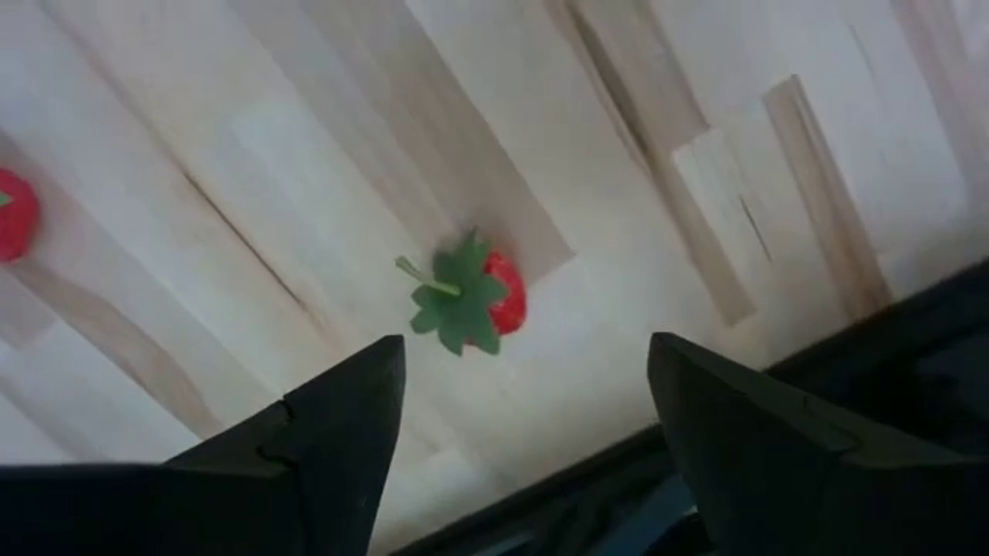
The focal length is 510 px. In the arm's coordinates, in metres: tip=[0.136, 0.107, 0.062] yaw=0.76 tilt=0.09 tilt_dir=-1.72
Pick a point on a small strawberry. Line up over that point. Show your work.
Small strawberry: pixel (469, 300)
Going straight down, the gripper lands at: (535, 241)
Gap right in the picture ≈ -0.024 m
Gap up in the picture ≈ -0.020 m
Picture right, in the arm's axes = (cos(yaw), sin(yaw)) = (cos(0.76), sin(0.76)) = (0.725, 0.689)
Picture up, in the arm's axes = (-sin(yaw), cos(yaw)) = (-0.689, 0.725)
Move = gap right · picture right + gap up · picture up = -0.024 · (0.725, 0.689) + (-0.020) · (-0.689, 0.725) = (-0.004, -0.031) m
Goal = tip + move = (0.136, 0.107) + (-0.004, -0.031) = (0.132, 0.076) m
Length of the move = √((-0.004)² + (-0.031)²) = 0.031 m
Lined up before the move (within 0.02 m)? 0.031 ≥ 0.02, so no
